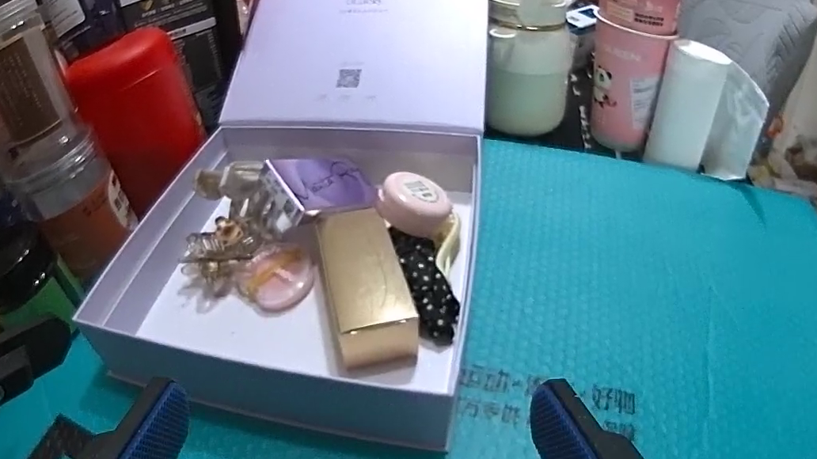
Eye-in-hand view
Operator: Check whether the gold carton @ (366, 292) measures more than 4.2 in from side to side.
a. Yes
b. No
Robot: b. No
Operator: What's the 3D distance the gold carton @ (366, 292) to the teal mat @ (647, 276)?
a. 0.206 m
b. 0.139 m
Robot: a. 0.206 m
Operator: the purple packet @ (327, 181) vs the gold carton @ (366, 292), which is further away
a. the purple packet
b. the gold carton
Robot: a. the purple packet
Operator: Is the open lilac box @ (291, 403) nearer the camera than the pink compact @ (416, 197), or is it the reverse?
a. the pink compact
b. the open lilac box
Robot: b. the open lilac box
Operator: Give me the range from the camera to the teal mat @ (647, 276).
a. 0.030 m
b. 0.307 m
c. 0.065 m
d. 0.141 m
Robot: b. 0.307 m
